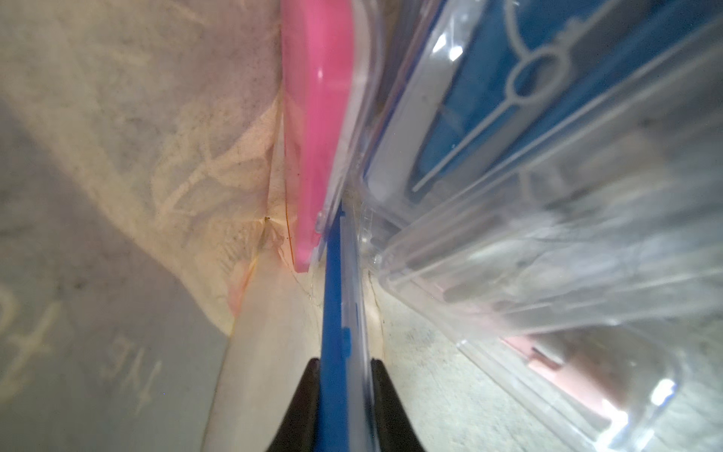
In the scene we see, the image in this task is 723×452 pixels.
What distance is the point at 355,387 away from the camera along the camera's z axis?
0.238 ft

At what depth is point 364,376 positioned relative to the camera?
7.8cm

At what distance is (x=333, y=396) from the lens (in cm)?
7.0

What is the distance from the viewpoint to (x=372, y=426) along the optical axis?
0.072 meters

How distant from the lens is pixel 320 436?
0.210ft

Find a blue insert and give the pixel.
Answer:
(488,117)

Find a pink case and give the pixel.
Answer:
(316, 117)

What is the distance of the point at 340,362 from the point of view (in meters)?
0.074

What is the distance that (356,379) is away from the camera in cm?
7.4

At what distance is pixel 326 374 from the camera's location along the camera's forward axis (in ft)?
0.240
